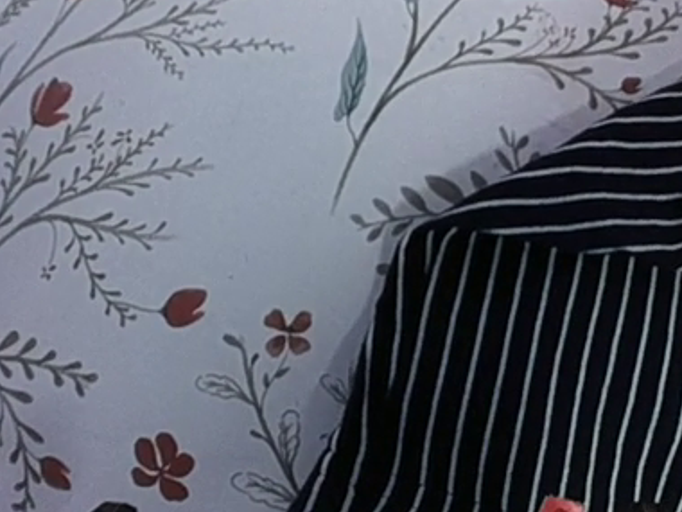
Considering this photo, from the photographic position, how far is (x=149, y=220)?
0.15m

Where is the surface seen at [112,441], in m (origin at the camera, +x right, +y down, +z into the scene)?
(-0.057, 0.046, 0.141)

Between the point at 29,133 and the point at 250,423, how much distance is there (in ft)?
0.34

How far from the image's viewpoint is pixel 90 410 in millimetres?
143

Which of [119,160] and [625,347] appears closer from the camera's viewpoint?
[625,347]

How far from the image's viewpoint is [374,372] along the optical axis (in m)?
0.13

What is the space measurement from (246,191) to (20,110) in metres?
0.08

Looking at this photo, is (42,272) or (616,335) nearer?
(616,335)

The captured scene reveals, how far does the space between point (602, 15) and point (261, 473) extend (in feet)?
0.48

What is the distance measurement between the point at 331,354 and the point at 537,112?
7.8 centimetres

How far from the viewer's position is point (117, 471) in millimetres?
139

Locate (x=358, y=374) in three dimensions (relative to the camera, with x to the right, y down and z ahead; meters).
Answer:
(0.004, 0.026, 0.130)

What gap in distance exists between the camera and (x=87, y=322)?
0.15m

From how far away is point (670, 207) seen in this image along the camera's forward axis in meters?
0.13

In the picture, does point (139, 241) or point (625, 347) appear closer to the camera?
point (625, 347)

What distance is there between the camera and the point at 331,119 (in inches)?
5.89

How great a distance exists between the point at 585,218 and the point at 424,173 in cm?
4.0

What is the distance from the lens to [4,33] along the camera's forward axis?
0.17m

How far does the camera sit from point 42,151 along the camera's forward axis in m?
0.16

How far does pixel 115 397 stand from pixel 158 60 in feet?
0.30

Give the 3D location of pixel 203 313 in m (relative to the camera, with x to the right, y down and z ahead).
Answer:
(-0.033, 0.014, 0.144)
